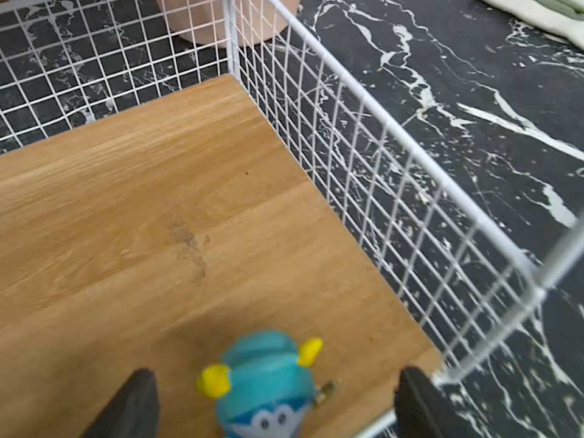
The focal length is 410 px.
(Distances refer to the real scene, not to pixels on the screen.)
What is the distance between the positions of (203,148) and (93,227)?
0.07 metres

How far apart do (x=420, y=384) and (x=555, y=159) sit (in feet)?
0.65

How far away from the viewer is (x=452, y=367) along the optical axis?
16.3cm

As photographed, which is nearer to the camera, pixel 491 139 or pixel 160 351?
pixel 160 351

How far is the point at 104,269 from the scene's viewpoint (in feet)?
0.58

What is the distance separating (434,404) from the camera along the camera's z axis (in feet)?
0.30

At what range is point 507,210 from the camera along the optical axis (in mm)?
216

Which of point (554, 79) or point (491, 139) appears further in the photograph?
point (554, 79)

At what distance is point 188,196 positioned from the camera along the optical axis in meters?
0.20

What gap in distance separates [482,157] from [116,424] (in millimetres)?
220

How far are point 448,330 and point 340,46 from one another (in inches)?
7.69

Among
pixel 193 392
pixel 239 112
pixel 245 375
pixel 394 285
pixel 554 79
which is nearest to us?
pixel 245 375

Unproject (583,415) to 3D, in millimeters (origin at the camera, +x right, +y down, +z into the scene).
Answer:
(109, 67, 168)

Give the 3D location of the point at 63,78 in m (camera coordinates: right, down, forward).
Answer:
(-0.154, -0.089, 0.261)

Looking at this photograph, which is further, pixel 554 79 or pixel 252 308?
pixel 554 79

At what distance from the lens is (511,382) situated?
0.17 metres

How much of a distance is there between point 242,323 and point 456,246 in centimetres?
10.9

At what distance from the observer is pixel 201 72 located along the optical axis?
26.7 cm

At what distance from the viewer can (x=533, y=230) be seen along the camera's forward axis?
21.0cm

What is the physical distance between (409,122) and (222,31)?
126 mm

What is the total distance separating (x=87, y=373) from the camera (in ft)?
0.51

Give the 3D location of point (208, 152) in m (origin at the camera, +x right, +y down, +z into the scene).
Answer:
(-0.045, -0.034, 0.215)

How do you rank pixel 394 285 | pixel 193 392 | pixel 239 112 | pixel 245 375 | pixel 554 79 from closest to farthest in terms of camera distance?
1. pixel 245 375
2. pixel 193 392
3. pixel 394 285
4. pixel 239 112
5. pixel 554 79
